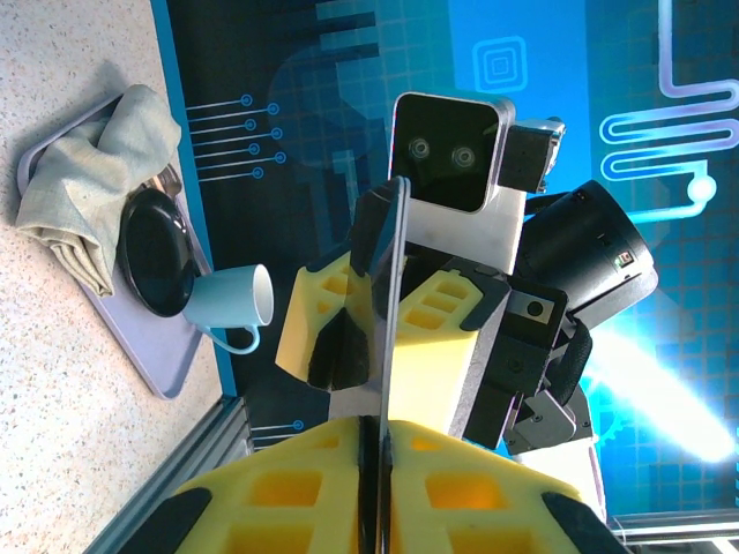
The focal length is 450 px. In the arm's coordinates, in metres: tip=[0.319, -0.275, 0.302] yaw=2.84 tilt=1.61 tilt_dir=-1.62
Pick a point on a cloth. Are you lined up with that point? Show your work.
Cloth: at (98, 162)
Where the gripper would land if lowered vertically: left of the picture
Error right in the picture: about -0.106 m, after correcting for the viewing angle (in raw pixels, the point is right of the landing spot)
Error up in the picture: about 0.321 m
Picture right, in the arm's axes = (cos(yaw), sin(yaw)) = (cos(2.84), sin(2.84)) = (-0.955, 0.297)
Picture up, in the arm's axes = (-sin(yaw), cos(yaw)) = (-0.297, -0.955)
Move = error right * picture right + error up * picture up = -0.106 * (-0.955, 0.297) + 0.321 * (-0.297, -0.955) = (0.006, -0.338) m
New position = tip + move = (0.319, -0.275) + (0.006, -0.338) = (0.325, -0.613) m
Length of the move = sqrt(0.006^2 + (-0.338)^2) = 0.338 m
Lined up (within 0.02 m)? 0.338 >= 0.02, so no
